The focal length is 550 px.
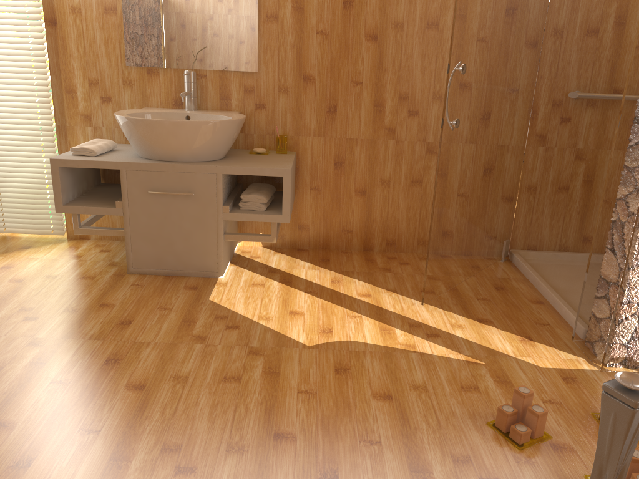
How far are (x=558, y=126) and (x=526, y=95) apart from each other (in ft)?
1.00

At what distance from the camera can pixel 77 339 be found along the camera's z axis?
2143mm

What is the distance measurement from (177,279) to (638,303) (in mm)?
2001

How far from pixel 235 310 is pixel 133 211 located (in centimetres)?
73

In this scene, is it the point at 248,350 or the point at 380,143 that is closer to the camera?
the point at 248,350

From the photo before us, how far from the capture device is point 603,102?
9.81 feet

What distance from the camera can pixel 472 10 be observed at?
2.22 metres

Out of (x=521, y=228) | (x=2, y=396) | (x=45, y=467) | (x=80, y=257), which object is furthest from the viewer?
(x=521, y=228)

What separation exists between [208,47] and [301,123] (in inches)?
24.5

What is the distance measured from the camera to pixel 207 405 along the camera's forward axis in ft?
5.85

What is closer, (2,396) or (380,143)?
(2,396)

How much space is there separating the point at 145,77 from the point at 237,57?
1.66ft

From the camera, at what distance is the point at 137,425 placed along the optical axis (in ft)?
5.50

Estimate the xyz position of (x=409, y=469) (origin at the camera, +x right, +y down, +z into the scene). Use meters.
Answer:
(0.25, 0.64, 1.55)

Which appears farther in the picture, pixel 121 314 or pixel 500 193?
pixel 500 193

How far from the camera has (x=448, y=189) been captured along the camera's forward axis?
2.44 meters

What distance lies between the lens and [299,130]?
3043 mm

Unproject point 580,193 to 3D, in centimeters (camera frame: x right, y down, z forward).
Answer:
(148, -26, 315)

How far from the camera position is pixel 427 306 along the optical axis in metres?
2.57

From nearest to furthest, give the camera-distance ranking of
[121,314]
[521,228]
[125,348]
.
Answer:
1. [125,348]
2. [121,314]
3. [521,228]

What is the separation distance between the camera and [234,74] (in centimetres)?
295

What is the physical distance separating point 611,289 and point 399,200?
1352 millimetres

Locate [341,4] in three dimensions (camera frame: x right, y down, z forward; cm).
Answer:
(11, -121, 284)
